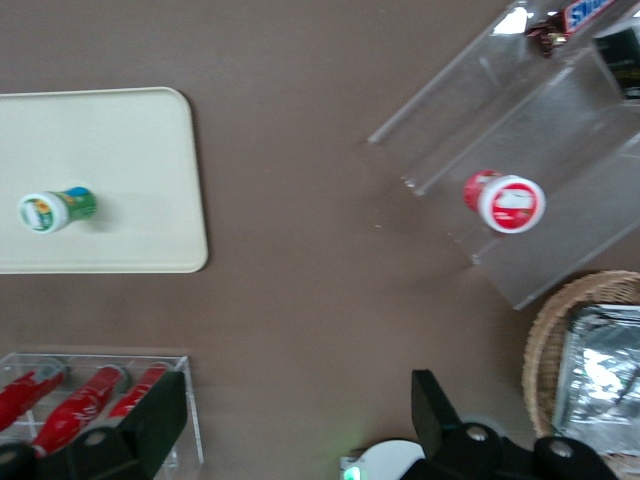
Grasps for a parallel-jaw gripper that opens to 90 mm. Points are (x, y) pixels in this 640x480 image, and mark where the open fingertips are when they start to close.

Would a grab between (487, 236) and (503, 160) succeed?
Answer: Yes

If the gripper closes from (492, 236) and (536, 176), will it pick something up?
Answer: Yes

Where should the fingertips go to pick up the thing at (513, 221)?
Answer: [[482, 232], [522, 167]]

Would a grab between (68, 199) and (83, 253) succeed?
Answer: No

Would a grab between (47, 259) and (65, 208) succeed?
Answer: No

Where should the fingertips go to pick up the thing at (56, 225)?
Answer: [[44, 183], [67, 235]]

